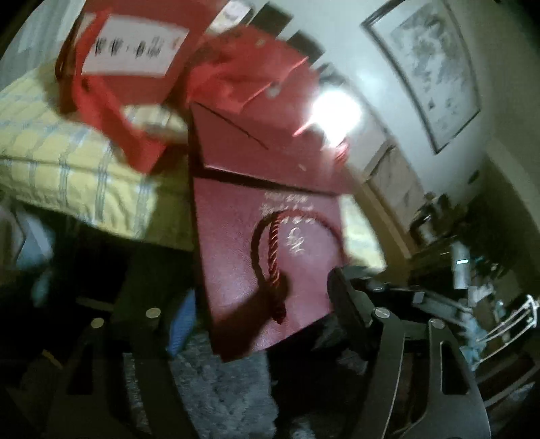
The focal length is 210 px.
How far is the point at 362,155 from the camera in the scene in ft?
3.869

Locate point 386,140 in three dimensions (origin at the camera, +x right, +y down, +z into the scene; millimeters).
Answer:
(872, -562, 1278)

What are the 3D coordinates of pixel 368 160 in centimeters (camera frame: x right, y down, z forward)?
(66.2, -37.0, 122.6)

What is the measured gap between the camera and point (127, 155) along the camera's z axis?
100mm

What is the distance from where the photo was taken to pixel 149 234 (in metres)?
0.097

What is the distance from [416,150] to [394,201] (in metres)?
0.684

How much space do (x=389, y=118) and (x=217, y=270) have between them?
1.797 m

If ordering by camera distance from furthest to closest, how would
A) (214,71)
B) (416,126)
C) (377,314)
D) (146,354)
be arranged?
1. (416,126)
2. (214,71)
3. (377,314)
4. (146,354)

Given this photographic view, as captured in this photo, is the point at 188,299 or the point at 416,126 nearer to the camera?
the point at 188,299

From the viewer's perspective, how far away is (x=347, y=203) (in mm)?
329

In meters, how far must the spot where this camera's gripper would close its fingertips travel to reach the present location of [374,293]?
0.097

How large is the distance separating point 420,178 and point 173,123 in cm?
265.2

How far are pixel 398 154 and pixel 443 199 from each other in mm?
1981

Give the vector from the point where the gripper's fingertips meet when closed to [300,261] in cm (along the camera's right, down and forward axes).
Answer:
(2.2, -0.5, 0.5)

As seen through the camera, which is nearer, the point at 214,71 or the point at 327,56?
the point at 214,71

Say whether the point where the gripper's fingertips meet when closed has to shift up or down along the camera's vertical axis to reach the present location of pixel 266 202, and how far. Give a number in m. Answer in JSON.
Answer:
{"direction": "up", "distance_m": 0.044}

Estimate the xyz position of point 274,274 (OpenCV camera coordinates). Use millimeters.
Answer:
(4, 34, 119)

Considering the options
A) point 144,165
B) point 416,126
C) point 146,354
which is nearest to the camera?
point 146,354

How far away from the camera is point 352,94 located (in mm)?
967

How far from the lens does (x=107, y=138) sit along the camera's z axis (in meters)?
0.096

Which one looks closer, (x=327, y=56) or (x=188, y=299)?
(x=188, y=299)

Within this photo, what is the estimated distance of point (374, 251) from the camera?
288 millimetres

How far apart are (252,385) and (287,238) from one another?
4.51 inches

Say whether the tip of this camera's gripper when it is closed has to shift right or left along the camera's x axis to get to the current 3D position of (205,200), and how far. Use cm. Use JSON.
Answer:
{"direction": "left", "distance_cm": 3.3}

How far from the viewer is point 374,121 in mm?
1112

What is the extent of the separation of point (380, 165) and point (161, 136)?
156.6cm

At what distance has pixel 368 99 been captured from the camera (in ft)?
3.964
